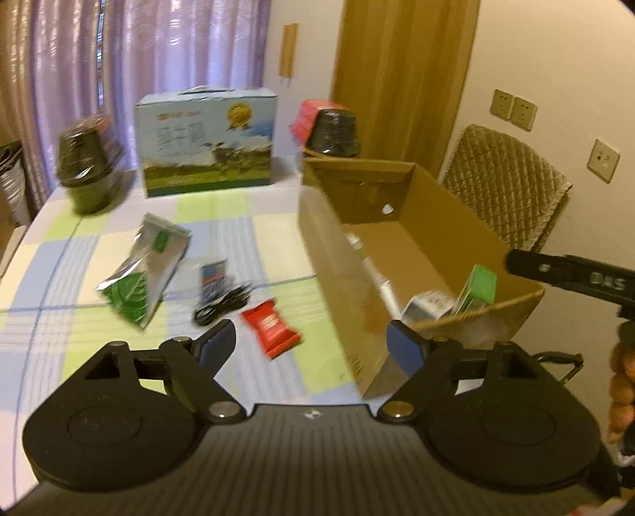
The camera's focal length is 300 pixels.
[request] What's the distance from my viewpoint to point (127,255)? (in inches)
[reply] 16.2 inches
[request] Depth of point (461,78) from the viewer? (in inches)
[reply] 31.5 inches
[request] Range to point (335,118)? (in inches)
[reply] 21.7 inches
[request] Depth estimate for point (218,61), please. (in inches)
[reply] 45.2 inches
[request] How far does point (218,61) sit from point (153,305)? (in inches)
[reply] 50.8 inches
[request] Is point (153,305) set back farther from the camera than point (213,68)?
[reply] No
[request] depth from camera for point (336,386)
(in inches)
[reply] 11.8 inches
